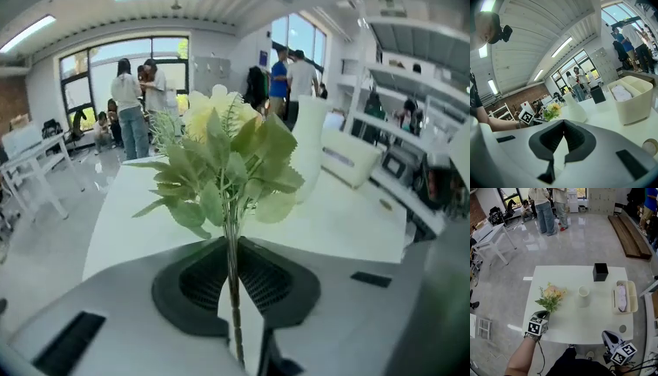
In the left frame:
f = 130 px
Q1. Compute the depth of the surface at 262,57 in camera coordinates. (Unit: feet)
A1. Roughly 8.5 feet.

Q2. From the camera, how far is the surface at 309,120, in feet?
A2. Roughly 0.6 feet.

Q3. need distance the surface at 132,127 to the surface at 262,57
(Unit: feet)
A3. Roughly 12.2 feet.

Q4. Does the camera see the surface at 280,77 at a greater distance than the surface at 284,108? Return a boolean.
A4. False

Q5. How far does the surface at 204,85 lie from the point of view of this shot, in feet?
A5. Roughly 7.8 feet.

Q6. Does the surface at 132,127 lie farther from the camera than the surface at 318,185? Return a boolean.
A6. True

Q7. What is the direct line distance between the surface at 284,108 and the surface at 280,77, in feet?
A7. Roughly 1.9 feet.

